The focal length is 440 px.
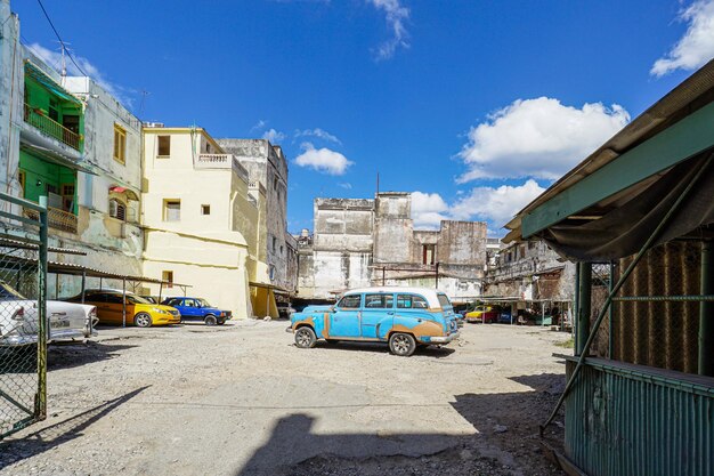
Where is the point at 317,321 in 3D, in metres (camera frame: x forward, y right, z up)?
(12.80, -1.16, -2.45)

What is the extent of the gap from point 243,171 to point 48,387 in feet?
88.6

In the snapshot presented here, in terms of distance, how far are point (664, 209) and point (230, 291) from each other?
28496mm

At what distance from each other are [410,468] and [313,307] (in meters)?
9.29

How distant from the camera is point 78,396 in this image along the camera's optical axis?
6676 mm

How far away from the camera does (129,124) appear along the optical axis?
28094 mm

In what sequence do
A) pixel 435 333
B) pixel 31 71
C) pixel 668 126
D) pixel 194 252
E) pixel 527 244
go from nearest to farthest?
pixel 668 126, pixel 435 333, pixel 31 71, pixel 194 252, pixel 527 244

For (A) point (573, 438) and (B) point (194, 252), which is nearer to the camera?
(A) point (573, 438)

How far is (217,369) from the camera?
9.34 meters

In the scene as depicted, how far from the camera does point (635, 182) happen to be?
306cm

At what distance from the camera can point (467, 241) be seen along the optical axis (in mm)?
51656

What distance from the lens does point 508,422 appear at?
5934mm

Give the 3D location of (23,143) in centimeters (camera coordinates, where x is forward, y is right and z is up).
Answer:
(1870, -1432, 406)

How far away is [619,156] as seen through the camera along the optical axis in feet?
10.8

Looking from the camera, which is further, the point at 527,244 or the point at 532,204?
the point at 527,244

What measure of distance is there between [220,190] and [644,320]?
27797 mm

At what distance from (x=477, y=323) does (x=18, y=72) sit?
1344 inches

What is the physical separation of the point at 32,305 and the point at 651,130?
9.41 meters

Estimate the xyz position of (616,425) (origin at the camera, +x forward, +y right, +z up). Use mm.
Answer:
(3578, 2131, -1536)

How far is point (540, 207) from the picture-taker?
15.9ft

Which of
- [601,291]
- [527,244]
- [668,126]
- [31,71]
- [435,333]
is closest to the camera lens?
[668,126]

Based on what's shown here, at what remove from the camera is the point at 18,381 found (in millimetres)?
7219

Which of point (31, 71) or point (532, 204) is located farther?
point (31, 71)
